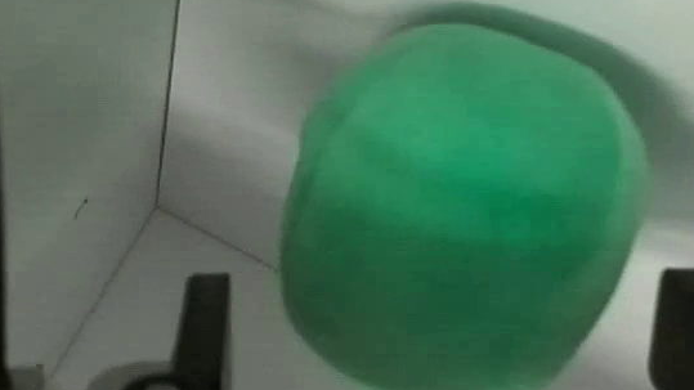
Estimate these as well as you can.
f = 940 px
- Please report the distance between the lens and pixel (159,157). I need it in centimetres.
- 29.7 centimetres
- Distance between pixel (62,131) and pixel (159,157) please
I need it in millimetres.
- 111 millimetres
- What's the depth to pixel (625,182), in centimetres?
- 15.4 centimetres
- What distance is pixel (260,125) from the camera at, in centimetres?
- 24.7 centimetres
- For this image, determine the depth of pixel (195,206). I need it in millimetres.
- 323 millimetres
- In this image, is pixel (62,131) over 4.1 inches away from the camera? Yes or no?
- yes
